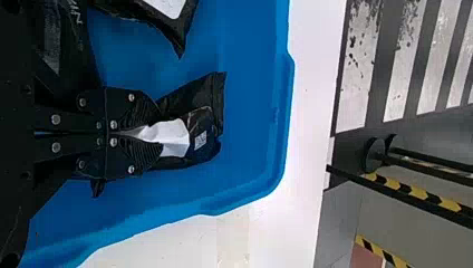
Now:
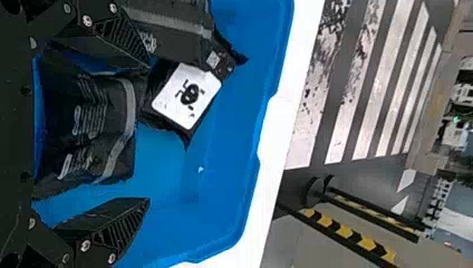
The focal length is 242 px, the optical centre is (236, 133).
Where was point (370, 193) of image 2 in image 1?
[444, 151]
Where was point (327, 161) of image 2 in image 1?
[386, 118]
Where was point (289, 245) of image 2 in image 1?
[352, 214]
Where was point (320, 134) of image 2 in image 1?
[374, 89]
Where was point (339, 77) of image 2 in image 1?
[391, 17]
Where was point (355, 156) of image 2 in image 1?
[420, 110]
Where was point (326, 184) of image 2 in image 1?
[388, 145]
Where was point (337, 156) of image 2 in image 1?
[398, 112]
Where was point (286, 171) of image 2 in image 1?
[337, 134]
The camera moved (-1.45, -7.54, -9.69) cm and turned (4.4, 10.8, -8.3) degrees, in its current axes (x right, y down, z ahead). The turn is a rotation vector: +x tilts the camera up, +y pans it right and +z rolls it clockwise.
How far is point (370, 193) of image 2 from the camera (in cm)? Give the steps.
Same point in image 1: (444, 151)
Lens distortion: small
Without the rotation = (444, 151) rotated by (-4.4, -10.8, 8.3) degrees = (372, 190)
Parallax in y = 190 - 193 = -3 px, too small to triangulate
Depth: about 396.7 cm
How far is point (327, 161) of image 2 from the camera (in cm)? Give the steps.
Same point in image 1: (386, 118)
Lens distortion: small
Without the rotation = (386, 118) rotated by (-4.4, -10.8, 8.3) degrees = (328, 154)
Parallax in y = 154 - 161 = -7 px, too small to triangulate
Depth: about 246.8 cm
